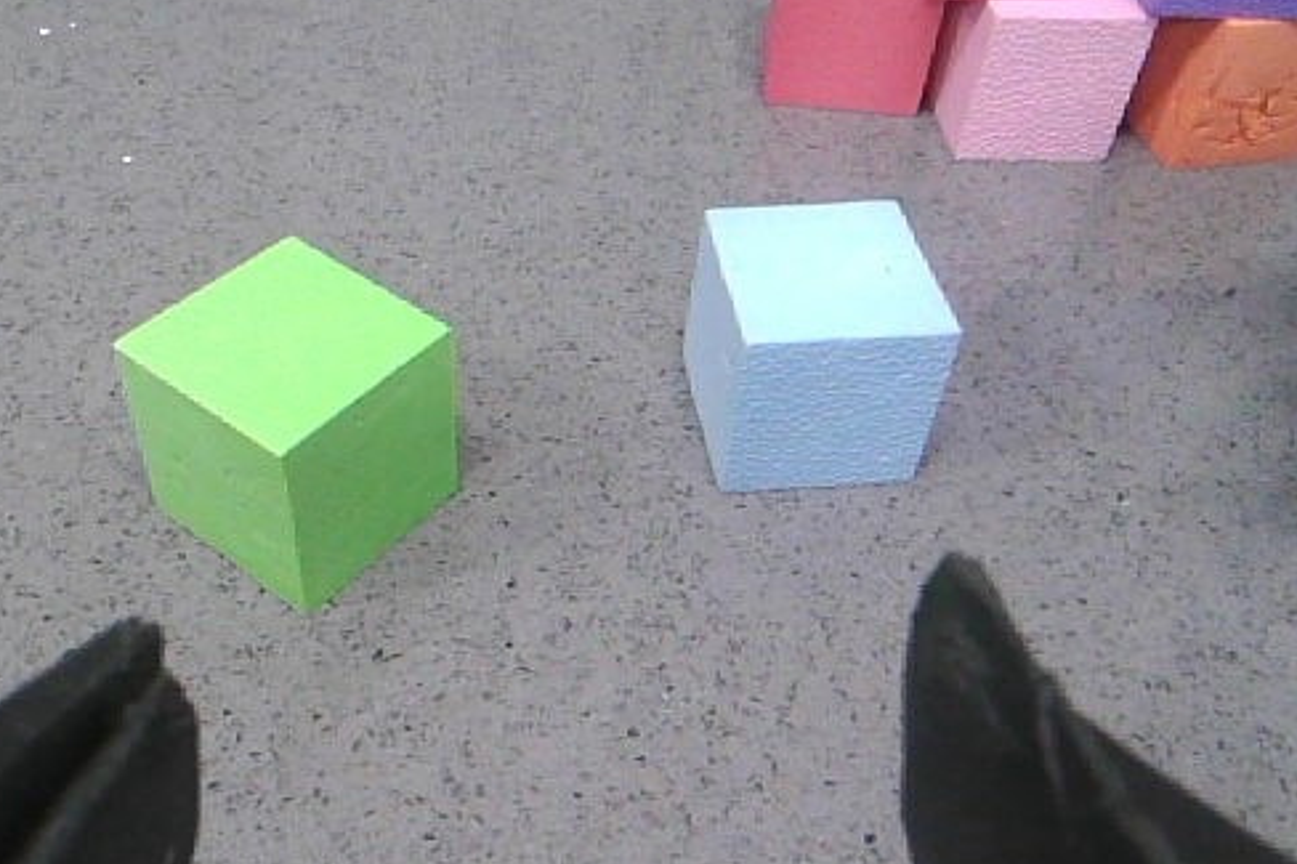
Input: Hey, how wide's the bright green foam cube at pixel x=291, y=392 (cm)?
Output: 8.8 centimeters
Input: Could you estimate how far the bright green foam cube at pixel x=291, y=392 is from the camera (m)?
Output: 0.314 meters
